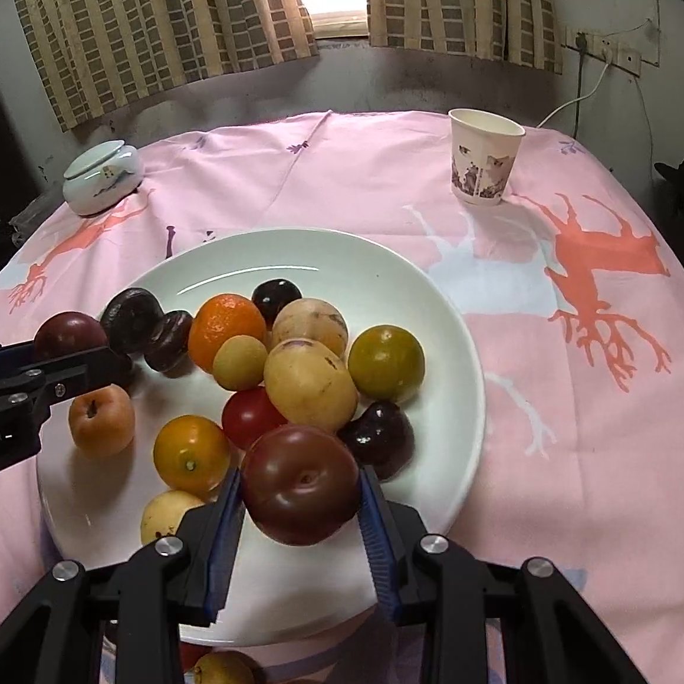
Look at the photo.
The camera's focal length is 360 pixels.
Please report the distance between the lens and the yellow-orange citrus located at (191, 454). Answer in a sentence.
From the viewpoint of this photo, the yellow-orange citrus located at (191, 454) is 14.9 cm away.
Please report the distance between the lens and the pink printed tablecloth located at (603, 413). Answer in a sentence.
From the viewpoint of this photo, the pink printed tablecloth located at (603, 413) is 15.6 cm away.
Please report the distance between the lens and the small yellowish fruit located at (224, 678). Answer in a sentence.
From the viewpoint of this photo, the small yellowish fruit located at (224, 678) is 11.1 cm away.
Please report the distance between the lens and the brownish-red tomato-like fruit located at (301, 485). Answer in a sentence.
From the viewpoint of this photo, the brownish-red tomato-like fruit located at (301, 485) is 10.3 cm away.
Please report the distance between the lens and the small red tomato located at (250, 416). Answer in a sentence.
From the viewpoint of this photo, the small red tomato located at (250, 416) is 16.8 cm away.
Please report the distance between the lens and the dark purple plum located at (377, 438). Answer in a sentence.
From the viewpoint of this photo, the dark purple plum located at (377, 438) is 15.1 cm away.
